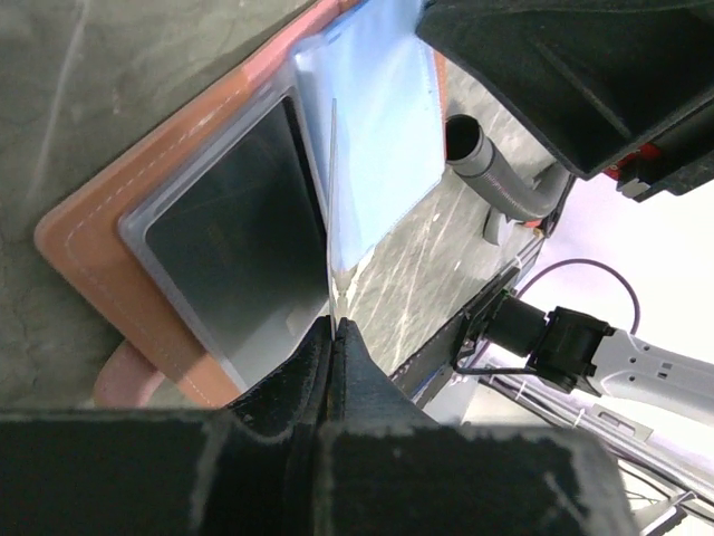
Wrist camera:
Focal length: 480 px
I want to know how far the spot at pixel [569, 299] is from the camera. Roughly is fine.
roughly 83 centimeters
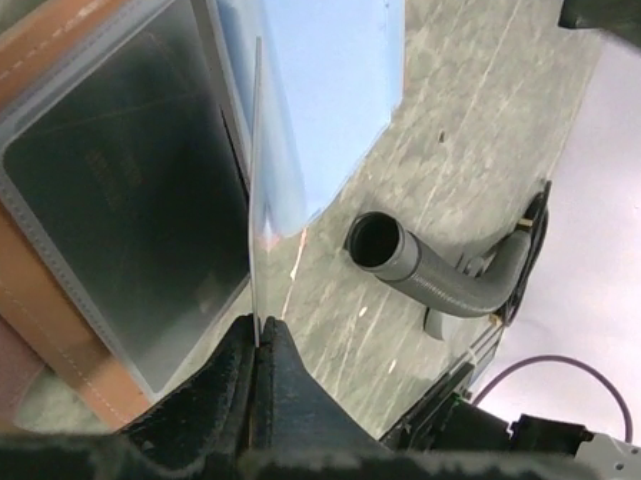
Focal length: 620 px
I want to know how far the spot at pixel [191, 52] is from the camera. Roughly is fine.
roughly 13 centimeters
